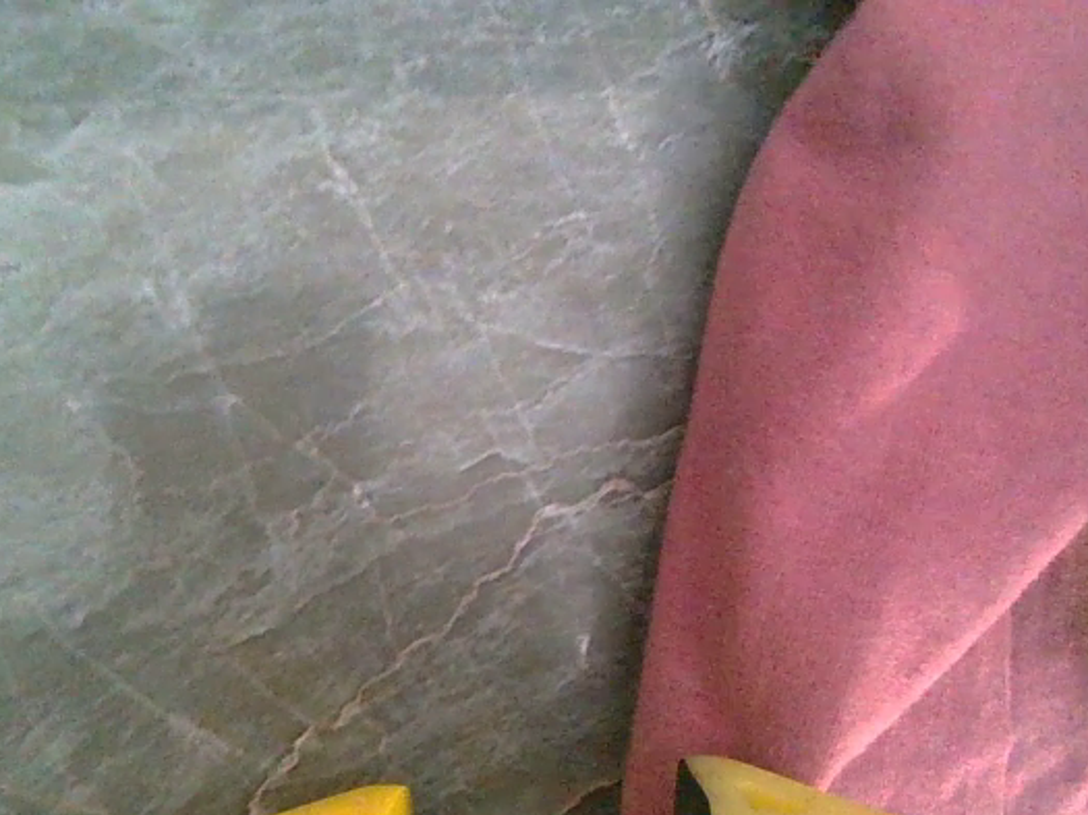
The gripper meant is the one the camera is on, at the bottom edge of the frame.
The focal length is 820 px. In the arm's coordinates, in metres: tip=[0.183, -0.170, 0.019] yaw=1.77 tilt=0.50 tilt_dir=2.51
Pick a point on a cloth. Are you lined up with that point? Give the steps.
Cloth: pixel (954, 336)
Spot straight below the gripper: (514, 766)
Error right in the picture ≈ 0.063 m
Error up in the picture ≈ 0.053 m
Picture right, in the arm's axes = (cos(yaw), sin(yaw)) = (cos(1.77), sin(1.77)) = (-0.198, 0.980)
Picture up, in the arm's axes = (-sin(yaw), cos(yaw)) = (-0.980, -0.198)
Move = error right · picture right + error up · picture up = 0.063 · (-0.198, 0.980) + 0.053 · (-0.980, -0.198) = (-0.064, 0.051) m
Target = tip + move = (0.183, -0.170) + (-0.064, 0.051) = (0.119, -0.119) m
Distance to move = √((-0.064)² + 0.051²) = 0.082 m
Lined up (within 0.02 m)? 0.082 ≥ 0.02, so no
